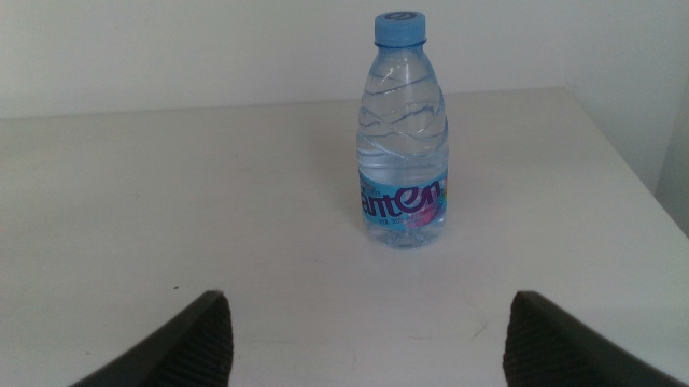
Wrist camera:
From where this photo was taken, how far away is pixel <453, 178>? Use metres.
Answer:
about 0.450 metres
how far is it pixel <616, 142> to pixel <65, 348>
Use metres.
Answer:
about 0.646 metres
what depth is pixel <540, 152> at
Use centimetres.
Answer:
about 47.8 centimetres
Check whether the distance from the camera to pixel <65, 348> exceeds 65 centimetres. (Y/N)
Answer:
N
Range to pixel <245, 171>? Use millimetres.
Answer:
about 493 millimetres
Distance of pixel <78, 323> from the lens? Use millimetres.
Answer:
about 336 millimetres
